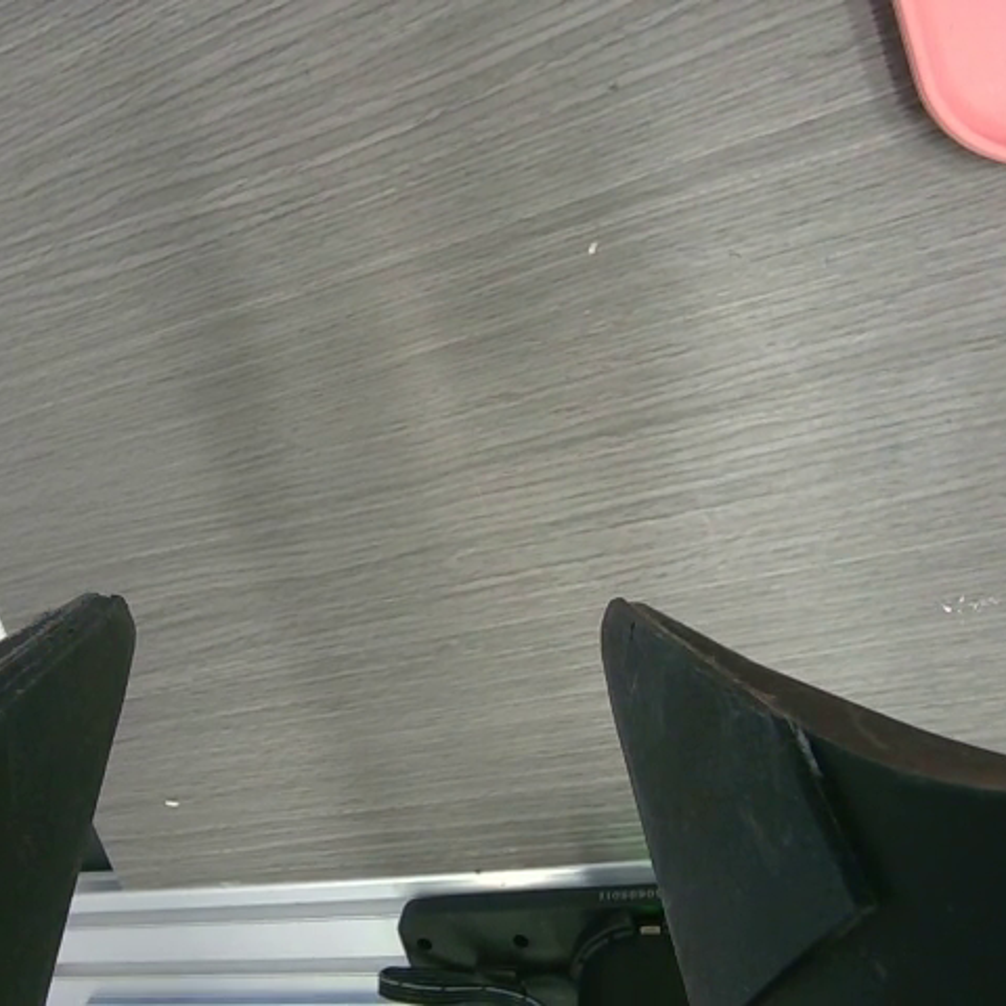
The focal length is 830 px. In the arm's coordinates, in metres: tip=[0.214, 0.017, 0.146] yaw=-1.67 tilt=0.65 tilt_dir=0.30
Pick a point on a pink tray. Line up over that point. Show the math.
Pink tray: pixel (979, 53)
Spot straight below the gripper: (482, 455)
Error right in the picture ≈ 0.123 m
Error up in the picture ≈ 0.112 m
Picture right, in the arm's axes = (cos(yaw), sin(yaw)) = (cos(-1.67), sin(-1.67)) = (-0.099, -0.995)
Picture up, in the arm's axes = (-sin(yaw), cos(yaw)) = (0.995, -0.099)
Move = error right * picture right + error up * picture up = 0.123 * (-0.099, -0.995) + 0.112 * (0.995, -0.099) = (0.099, -0.133) m
Goal = tip + move = (0.214, 0.017) + (0.099, -0.133) = (0.313, -0.116) m
Length of the move = sqrt(0.099^2 + (-0.133)^2) = 0.166 m
Already lined up (within 0.02 m)? 0.166 >= 0.02, so no
